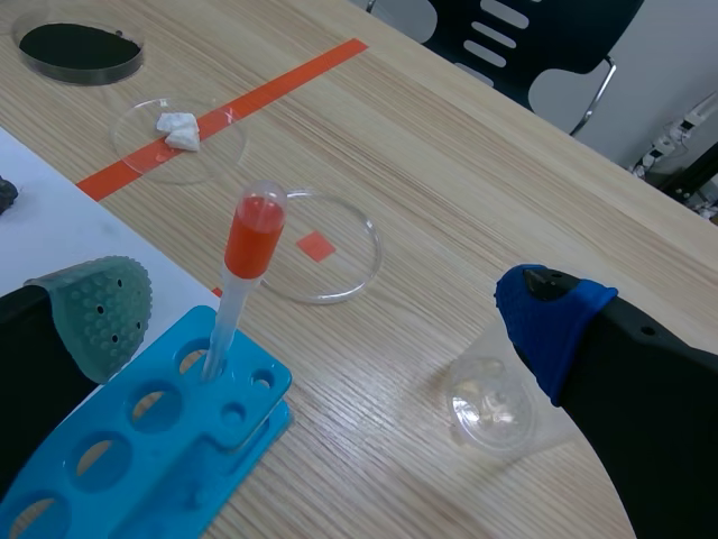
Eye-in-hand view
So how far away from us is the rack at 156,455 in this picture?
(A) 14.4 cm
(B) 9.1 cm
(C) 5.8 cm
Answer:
(A) 14.4 cm
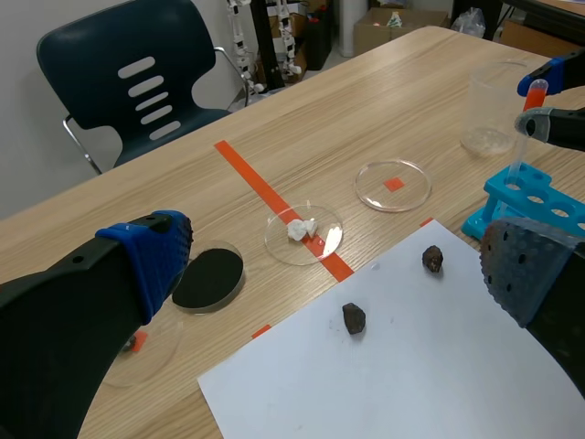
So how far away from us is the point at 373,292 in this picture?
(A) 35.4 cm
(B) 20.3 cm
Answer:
(A) 35.4 cm
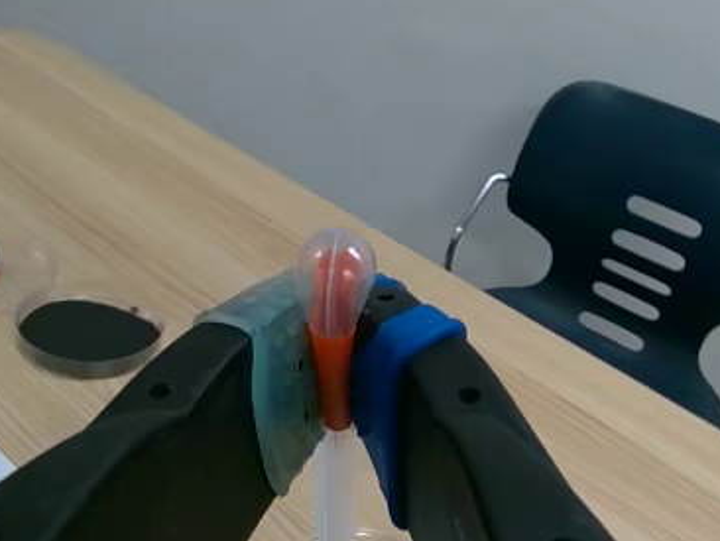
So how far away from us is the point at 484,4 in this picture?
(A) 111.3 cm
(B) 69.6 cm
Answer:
(A) 111.3 cm
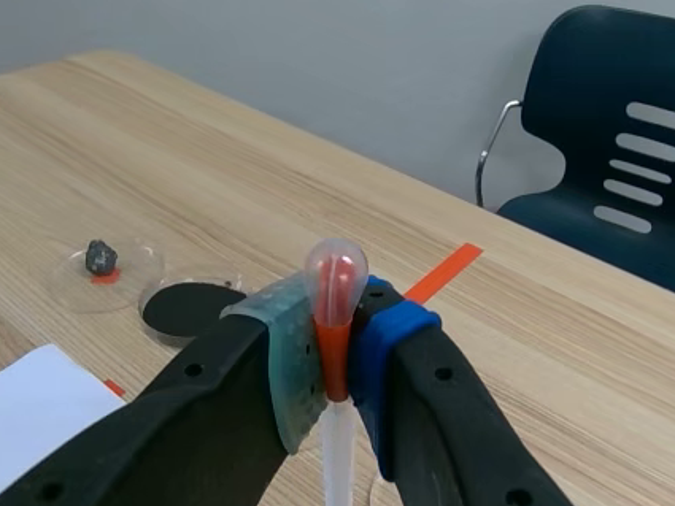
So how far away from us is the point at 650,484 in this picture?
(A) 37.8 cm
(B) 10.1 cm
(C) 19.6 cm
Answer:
(A) 37.8 cm
